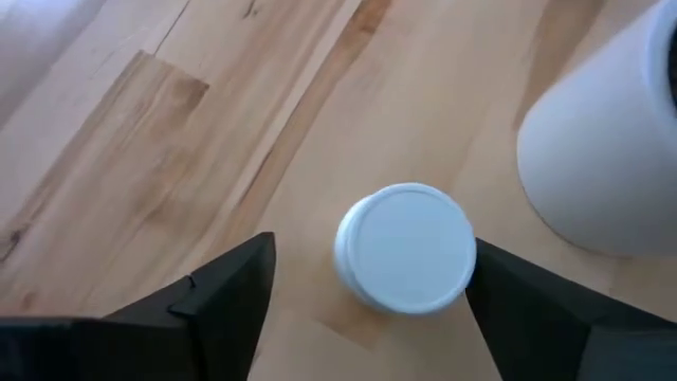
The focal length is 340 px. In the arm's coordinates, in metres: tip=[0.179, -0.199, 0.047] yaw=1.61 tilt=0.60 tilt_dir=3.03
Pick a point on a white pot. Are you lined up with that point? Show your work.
White pot: pixel (603, 137)
Where the gripper would land if it went straight down: (372, 253)
Gap right in the image ≈ 0.083 m
Gap up in the image ≈ 0.041 m
Image right, in the arm's axes = (cos(yaw), sin(yaw)) = (cos(1.61), sin(1.61)) = (-0.039, 0.999)
Image up, in the arm's axes = (-sin(yaw), cos(yaw)) = (-0.999, -0.039)
Move = gap right × image right + gap up × image up = 0.083 × (-0.039, 0.999) + 0.041 × (-0.999, -0.039) = (-0.044, 0.081) m
Goal = tip + move = (0.179, -0.199) + (-0.044, 0.081) = (0.135, -0.118) m
Length of the move = √((-0.044)² + 0.081²) = 0.092 m
Lined up (within 0.02 m)? 0.092 ≥ 0.02, so no
